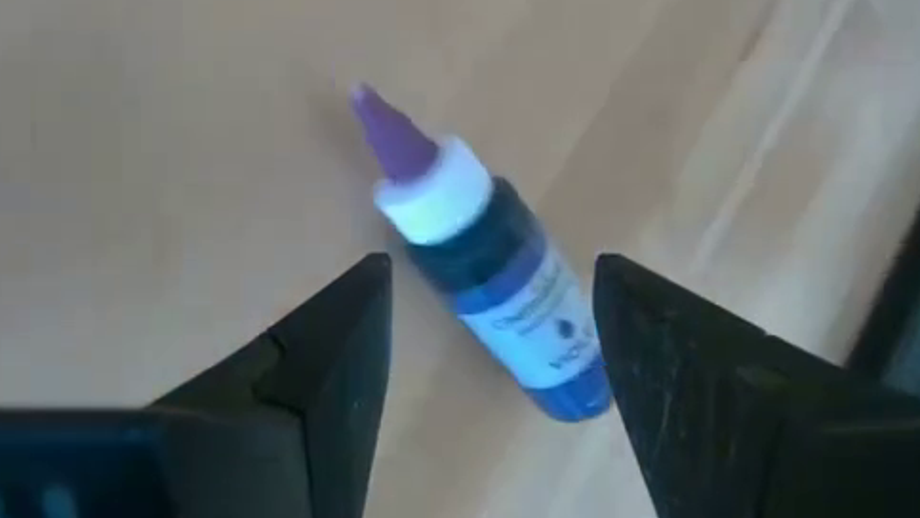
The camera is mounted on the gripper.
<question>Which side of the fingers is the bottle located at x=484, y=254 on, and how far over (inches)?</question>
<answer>right: 0.2</answer>
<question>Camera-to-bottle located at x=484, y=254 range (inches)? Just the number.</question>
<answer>6.1</answer>
